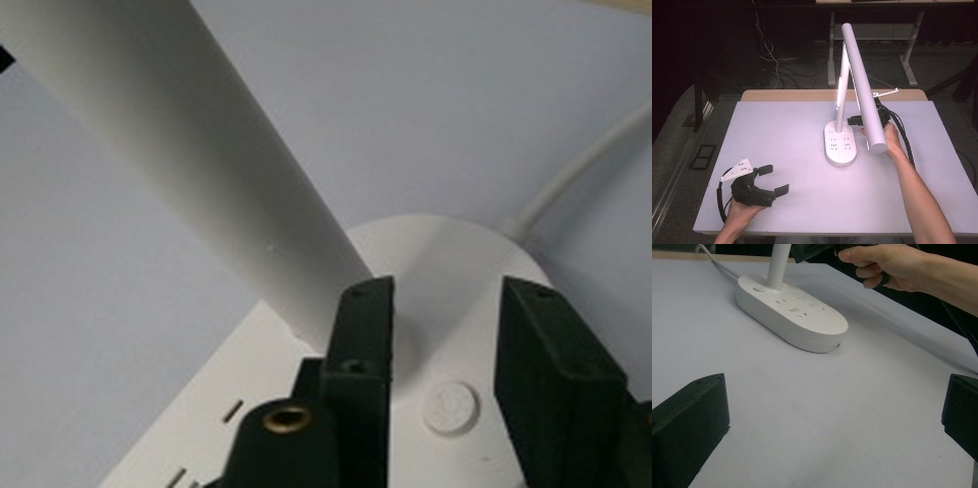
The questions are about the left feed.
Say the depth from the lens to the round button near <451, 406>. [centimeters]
15 centimeters
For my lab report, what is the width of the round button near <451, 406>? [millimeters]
14 millimeters
